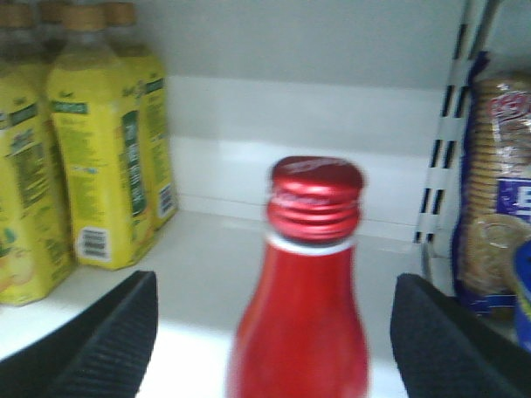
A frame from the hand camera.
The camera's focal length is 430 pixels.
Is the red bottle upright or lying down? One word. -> Upright
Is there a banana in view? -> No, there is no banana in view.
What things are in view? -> A red bottle, several yellow cartons, a packaged bag, part of a blue object, a white shelf and two dark gripper fingers are in view.
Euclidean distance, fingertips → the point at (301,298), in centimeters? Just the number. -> 0.8
